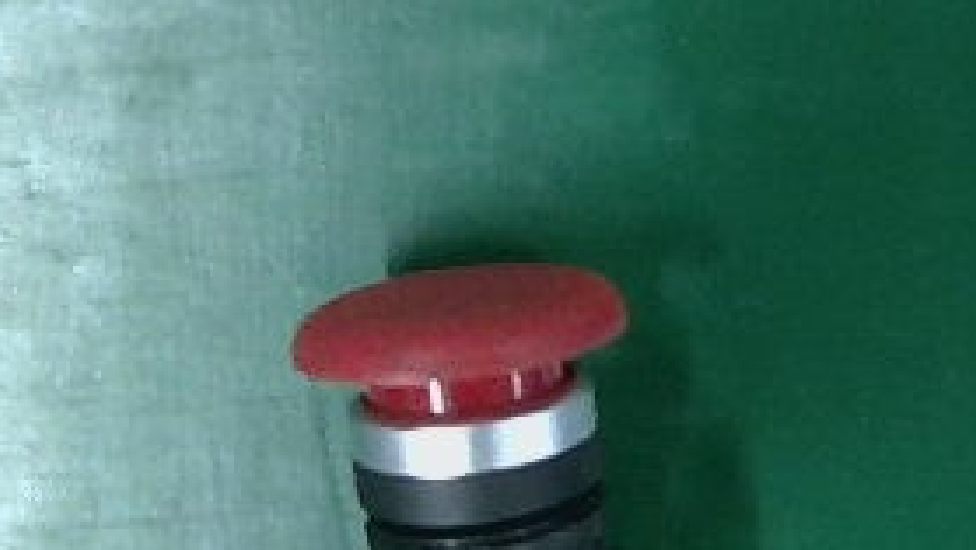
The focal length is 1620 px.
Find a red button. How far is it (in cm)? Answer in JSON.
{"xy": [456, 345], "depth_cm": 18.0}
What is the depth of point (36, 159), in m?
0.209
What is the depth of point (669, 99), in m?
0.205
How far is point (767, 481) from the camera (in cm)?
21.3
